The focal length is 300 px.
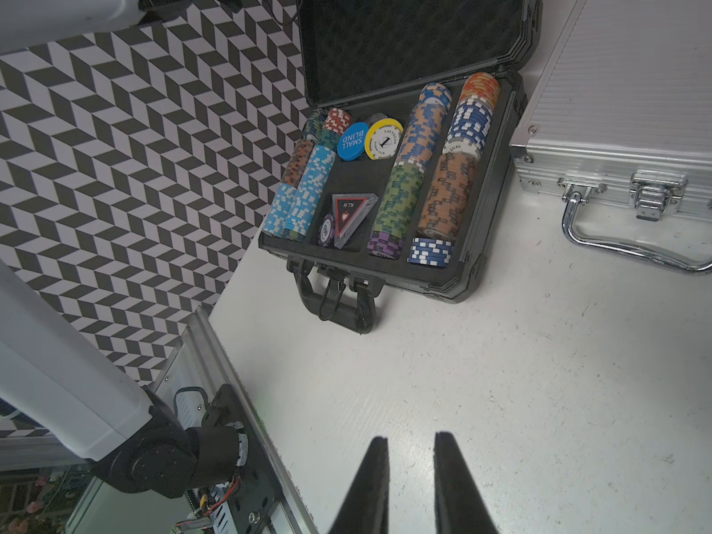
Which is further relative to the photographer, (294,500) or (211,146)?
(211,146)

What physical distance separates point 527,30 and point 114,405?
49.0cm

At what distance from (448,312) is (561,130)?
0.17 m

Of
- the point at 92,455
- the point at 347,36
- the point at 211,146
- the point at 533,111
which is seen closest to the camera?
the point at 533,111

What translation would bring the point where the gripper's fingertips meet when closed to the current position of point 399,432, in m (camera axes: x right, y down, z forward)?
(0.029, 0.090, 0.179)

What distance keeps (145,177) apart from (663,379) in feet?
2.01

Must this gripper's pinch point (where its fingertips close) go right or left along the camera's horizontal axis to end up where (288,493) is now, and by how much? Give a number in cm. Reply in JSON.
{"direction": "left", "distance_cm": 8.2}

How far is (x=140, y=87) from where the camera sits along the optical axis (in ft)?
1.40

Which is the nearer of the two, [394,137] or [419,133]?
[419,133]

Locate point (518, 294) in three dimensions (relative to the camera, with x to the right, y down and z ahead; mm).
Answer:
(142, 23, 249)

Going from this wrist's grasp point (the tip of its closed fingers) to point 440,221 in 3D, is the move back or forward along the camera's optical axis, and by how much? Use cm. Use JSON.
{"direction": "forward", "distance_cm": 15.1}

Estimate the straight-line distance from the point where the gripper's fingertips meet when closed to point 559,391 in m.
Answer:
0.18

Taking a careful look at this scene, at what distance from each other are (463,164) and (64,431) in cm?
39.4

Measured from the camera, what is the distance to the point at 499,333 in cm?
24.8

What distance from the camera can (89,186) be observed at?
438 mm

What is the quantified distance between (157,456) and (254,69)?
19.85 inches

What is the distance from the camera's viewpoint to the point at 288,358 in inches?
15.40

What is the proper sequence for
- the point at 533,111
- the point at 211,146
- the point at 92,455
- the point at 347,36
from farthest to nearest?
1. the point at 211,146
2. the point at 347,36
3. the point at 92,455
4. the point at 533,111

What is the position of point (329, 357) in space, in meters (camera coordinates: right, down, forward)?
(-0.029, 0.099, 0.352)

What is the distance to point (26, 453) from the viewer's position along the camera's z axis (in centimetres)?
50.5

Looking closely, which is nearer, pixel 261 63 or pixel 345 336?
pixel 345 336

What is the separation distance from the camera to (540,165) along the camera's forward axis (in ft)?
0.77

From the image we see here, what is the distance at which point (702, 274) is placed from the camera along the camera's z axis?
0.599 ft

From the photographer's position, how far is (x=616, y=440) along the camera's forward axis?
183 mm

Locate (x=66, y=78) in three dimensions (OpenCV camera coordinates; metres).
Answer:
(-0.342, -0.208, 0.388)

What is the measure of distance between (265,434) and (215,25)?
20.56 inches

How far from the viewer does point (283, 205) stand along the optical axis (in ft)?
1.36
